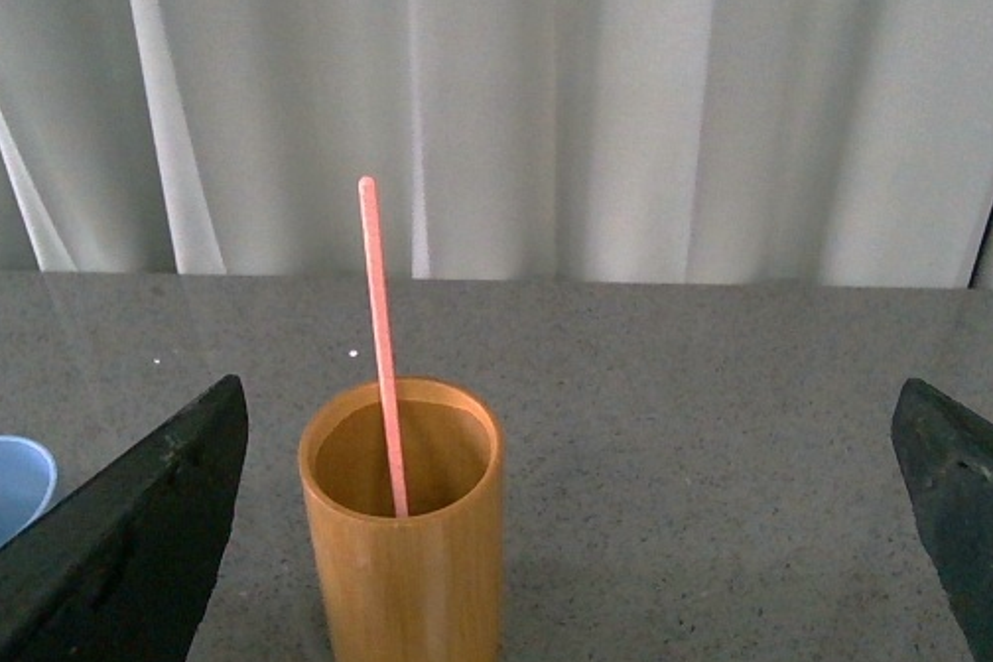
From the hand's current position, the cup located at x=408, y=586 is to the left.
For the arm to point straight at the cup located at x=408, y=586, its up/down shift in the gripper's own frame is 197 millimetres down.
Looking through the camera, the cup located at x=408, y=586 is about 295 millimetres away.
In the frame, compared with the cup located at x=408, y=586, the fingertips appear higher.
